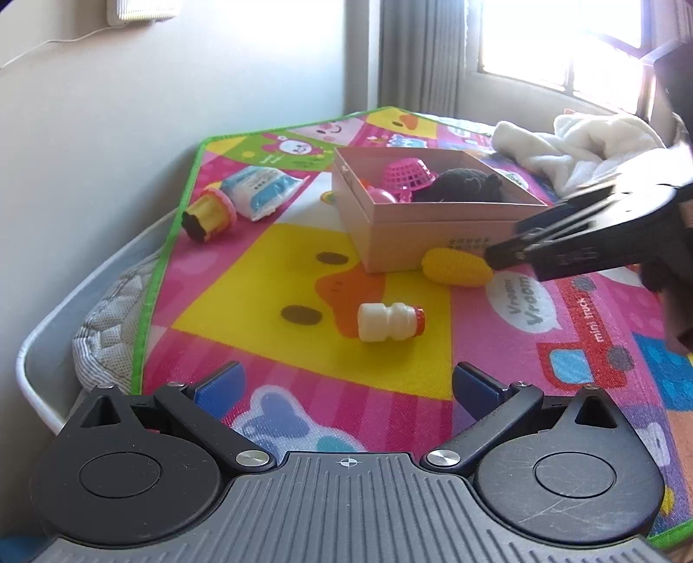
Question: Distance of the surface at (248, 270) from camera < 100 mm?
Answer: No.

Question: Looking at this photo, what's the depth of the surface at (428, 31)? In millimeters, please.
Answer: 1441

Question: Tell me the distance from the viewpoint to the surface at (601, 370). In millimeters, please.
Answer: 186

